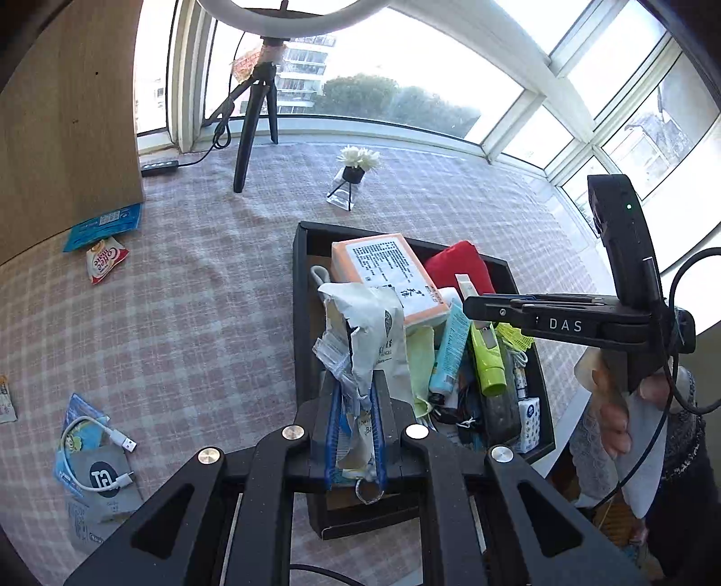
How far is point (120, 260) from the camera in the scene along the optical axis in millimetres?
246

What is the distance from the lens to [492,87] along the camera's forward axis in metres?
0.500

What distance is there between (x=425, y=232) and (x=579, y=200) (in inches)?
49.94

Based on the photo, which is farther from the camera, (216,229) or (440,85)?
(440,85)

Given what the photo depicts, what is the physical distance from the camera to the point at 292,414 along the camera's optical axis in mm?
260

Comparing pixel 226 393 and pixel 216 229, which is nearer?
pixel 226 393

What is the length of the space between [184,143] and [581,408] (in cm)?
94.8

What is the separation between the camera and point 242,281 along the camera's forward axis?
30.1 centimetres

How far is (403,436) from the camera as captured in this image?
0.249 ft

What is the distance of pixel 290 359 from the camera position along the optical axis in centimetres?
28.5

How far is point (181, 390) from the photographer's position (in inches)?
8.95

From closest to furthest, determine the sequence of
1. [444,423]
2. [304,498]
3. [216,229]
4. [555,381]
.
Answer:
[304,498], [444,423], [216,229], [555,381]

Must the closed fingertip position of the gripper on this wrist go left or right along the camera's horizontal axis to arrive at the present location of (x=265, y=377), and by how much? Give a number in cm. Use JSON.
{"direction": "left", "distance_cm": 9.2}

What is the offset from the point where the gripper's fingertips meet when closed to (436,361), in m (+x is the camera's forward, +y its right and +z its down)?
(0.131, 0.078, 0.020)

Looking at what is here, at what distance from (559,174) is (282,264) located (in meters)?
1.359

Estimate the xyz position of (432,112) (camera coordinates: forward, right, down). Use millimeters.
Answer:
(560, 192, -486)

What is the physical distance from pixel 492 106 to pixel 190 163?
2.514 ft

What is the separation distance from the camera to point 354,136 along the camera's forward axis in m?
0.512

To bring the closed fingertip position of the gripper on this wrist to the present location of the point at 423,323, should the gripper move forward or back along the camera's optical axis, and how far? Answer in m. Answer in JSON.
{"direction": "forward", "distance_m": 0.127}

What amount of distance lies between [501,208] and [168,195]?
73.1 centimetres

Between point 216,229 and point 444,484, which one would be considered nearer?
point 444,484

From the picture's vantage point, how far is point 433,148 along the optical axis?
2.047 ft

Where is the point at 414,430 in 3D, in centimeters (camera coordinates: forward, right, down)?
(7.7, 1.8, 3.8)

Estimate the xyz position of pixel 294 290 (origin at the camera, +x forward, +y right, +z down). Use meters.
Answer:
(0.275, -0.063, -0.016)

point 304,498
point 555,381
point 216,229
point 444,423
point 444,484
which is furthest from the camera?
point 555,381

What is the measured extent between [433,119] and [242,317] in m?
0.662

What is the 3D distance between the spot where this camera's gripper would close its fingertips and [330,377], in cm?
2.6
